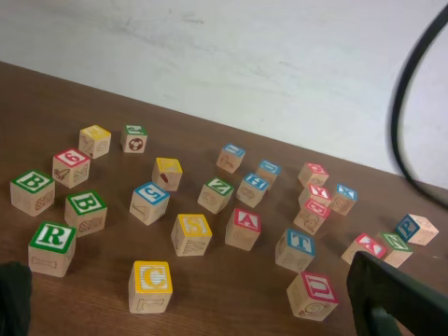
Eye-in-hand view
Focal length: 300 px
<question>How deep is the yellow-faced cube located at column 191, row 231 relative to the fingertips, in the gripper's pointing direction?
Options: 0.25 m | 0.17 m</question>
<answer>0.17 m</answer>
<question>For alignment with the yellow-faced cube located at column 191, row 231, would you move the gripper left or right?
Options: left | right</question>
<answer>right</answer>
